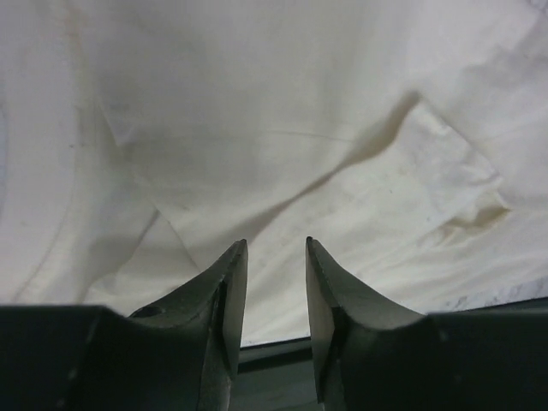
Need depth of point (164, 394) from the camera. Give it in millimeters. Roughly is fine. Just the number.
54
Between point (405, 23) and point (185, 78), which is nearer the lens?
point (185, 78)
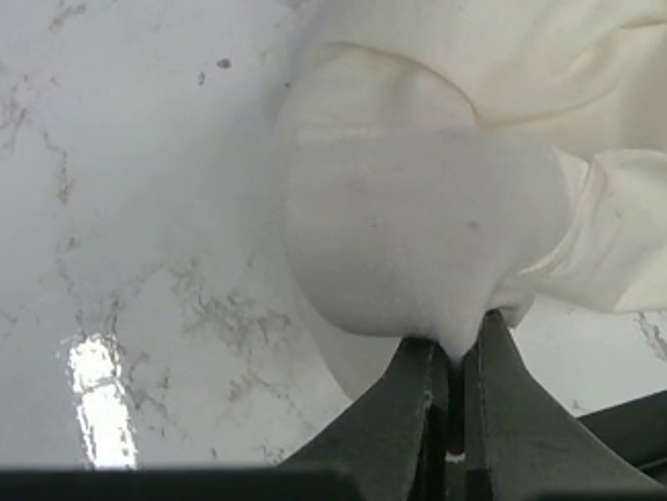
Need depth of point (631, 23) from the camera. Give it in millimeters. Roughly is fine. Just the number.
340
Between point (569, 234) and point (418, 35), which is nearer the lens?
point (569, 234)
